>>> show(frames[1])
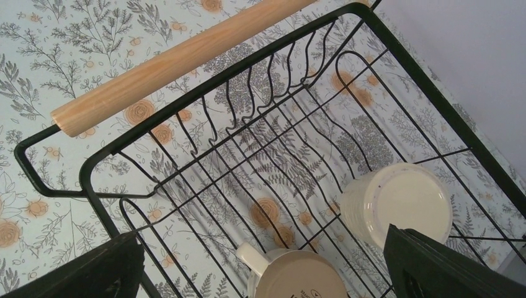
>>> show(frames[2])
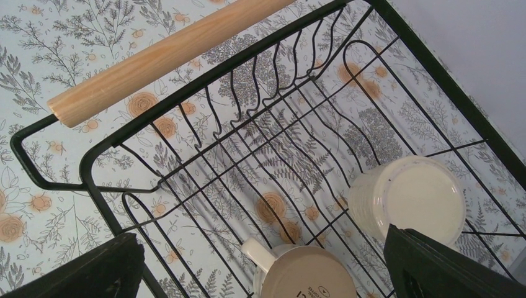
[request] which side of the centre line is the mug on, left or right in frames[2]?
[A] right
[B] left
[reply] [A]
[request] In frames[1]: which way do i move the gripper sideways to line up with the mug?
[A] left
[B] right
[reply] [B]
